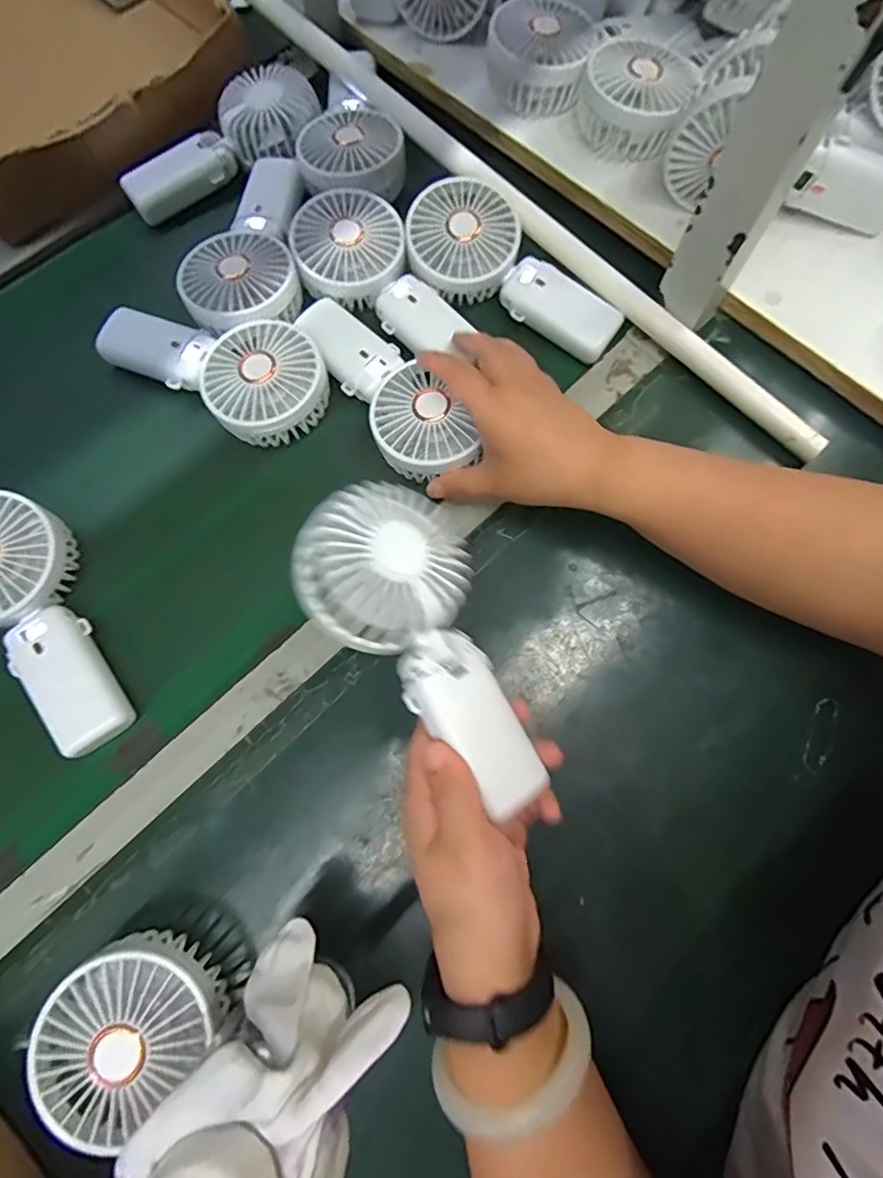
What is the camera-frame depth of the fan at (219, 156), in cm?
47.8
